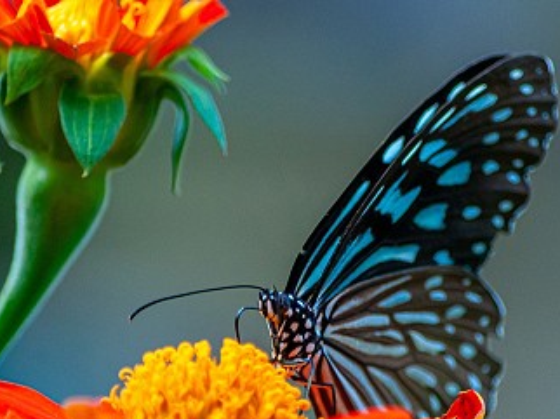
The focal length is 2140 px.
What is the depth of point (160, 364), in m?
0.259
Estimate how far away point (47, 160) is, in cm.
26.3
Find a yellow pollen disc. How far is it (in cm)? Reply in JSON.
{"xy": [206, 399], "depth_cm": 25.2}
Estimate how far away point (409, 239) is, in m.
0.320
